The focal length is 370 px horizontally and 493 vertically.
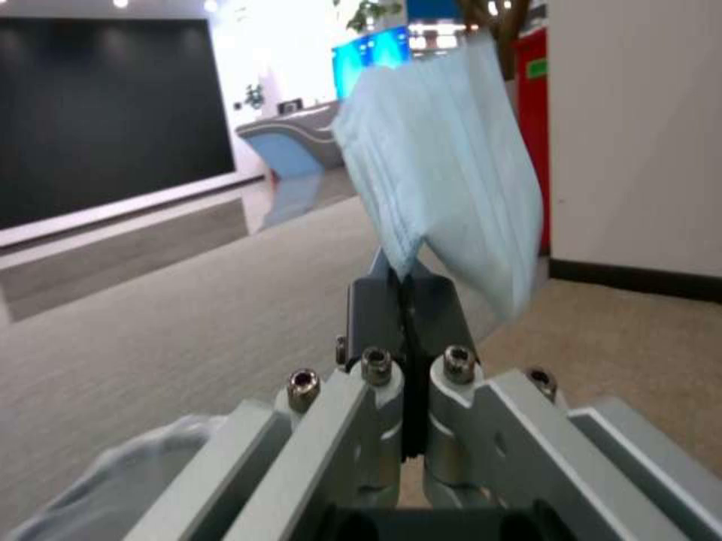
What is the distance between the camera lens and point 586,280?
39.59 inches

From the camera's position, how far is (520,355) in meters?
0.765

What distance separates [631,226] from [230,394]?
101.8cm

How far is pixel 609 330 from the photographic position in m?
0.781

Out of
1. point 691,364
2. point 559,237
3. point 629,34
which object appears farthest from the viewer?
point 559,237

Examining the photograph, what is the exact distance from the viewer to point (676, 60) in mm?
775

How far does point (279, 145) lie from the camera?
565.1 centimetres

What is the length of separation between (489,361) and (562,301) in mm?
290

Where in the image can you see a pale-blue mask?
[443,172]

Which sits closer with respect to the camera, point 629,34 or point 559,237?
point 629,34

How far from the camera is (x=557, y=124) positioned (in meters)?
0.981

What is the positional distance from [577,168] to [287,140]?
5146 millimetres

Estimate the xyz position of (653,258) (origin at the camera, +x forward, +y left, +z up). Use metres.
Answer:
(0.883, -0.703, 0.013)

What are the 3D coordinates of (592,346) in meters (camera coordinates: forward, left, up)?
(0.747, -0.469, -0.124)

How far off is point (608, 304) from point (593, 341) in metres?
0.155

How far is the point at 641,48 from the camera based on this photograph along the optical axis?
0.812m

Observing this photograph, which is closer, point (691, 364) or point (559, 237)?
point (691, 364)

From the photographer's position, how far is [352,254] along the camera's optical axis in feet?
5.170
